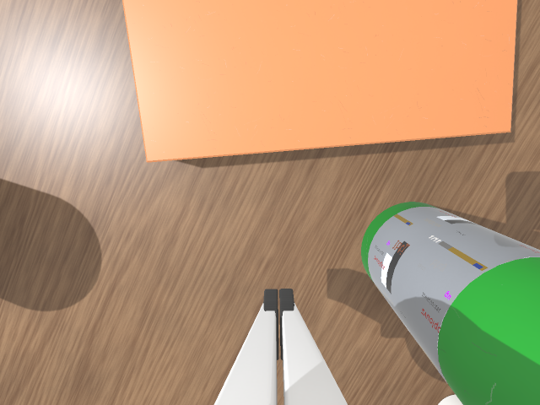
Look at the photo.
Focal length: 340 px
the move, not forward, that aims the claw at the box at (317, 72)? No need to be exact. Move 1 in right and 4 in up to align with the box.
the move, not forward, that aims the claw at the bottle? No need to be exact. Move 2 in right and 1 in up to align with the bottle.
the move, not forward, that aims the claw at the spot at (88, 401)? No need to be exact. Move 5 in left and 4 in down to align with the spot at (88, 401).
